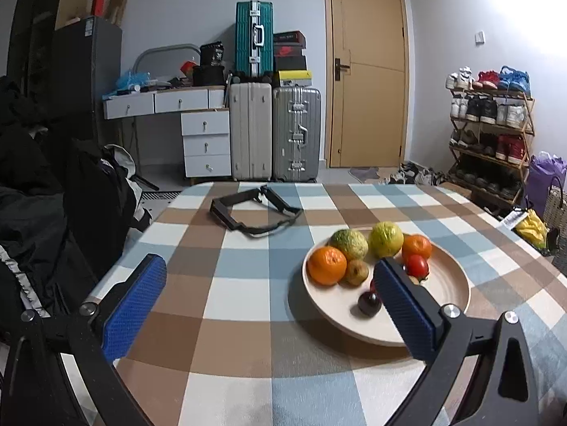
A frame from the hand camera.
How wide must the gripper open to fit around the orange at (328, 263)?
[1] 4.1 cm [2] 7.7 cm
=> 1
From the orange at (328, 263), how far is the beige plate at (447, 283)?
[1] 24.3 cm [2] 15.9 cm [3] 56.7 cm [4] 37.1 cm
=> 2
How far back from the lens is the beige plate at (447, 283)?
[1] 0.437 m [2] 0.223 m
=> 2
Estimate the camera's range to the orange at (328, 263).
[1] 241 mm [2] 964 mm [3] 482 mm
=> 1
